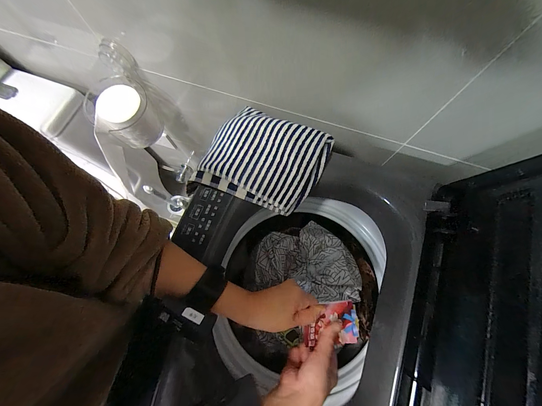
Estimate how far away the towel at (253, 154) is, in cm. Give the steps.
Edges: (212, 140), (319, 179)
Physical size ≈ 19.9 cm
Size in pixels = √((319 − 212)² + (179 − 140)²) = 114 px
Focal length ≈ 230 px
Distance from the camera = focal length × physical size ÷ size in pixels = 230 × 19.9 ÷ 114 = 40.1 cm
